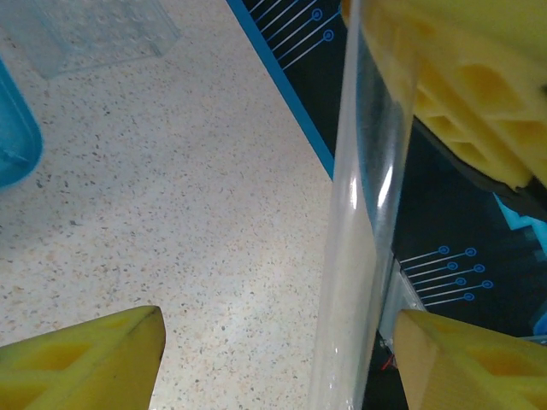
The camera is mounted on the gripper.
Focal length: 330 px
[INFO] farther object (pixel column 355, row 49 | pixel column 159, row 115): Pixel column 159, row 115.
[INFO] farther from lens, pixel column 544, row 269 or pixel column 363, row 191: Pixel column 544, row 269.
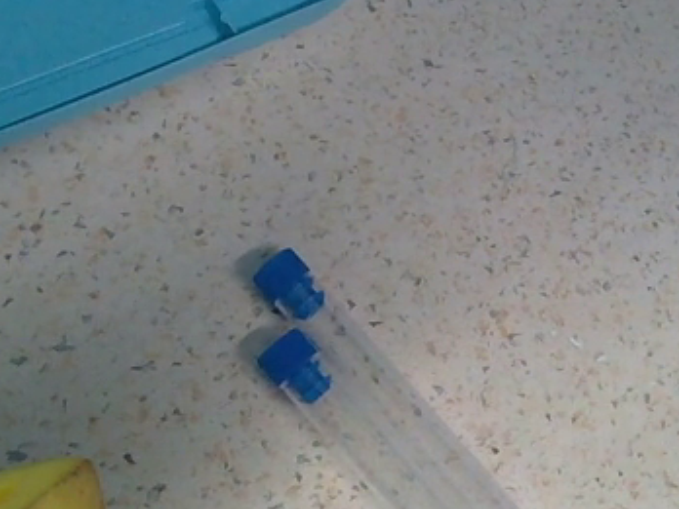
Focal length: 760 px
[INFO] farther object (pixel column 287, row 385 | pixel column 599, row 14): Pixel column 599, row 14.
